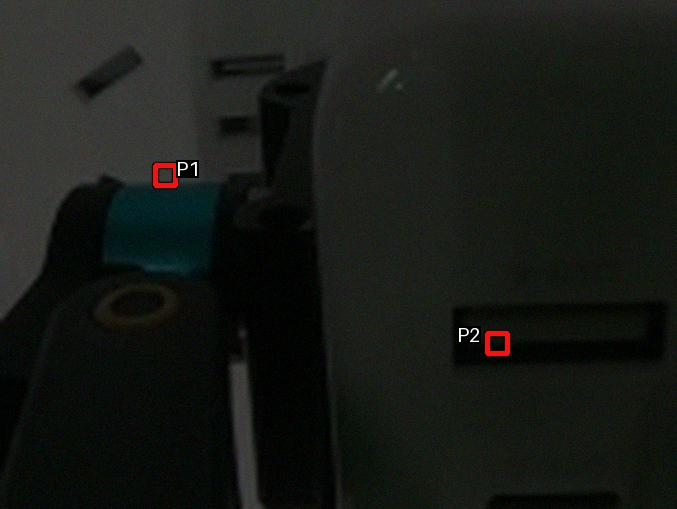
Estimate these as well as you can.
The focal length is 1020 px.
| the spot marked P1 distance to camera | 10.4 cm |
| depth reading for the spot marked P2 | 6.6 cm |
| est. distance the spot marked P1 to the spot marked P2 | 4.9 cm |
